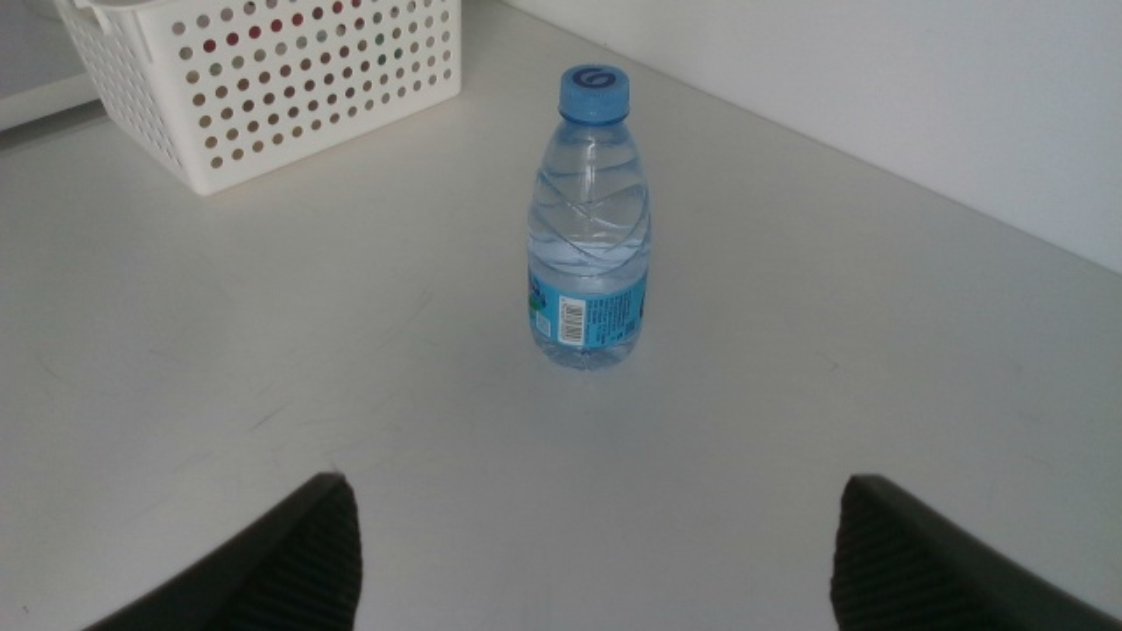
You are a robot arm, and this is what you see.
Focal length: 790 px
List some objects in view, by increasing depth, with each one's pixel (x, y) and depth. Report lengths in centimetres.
clear plastic water bottle: [589, 239], 39.2 cm
white plastic basket: [221, 93], 52.2 cm

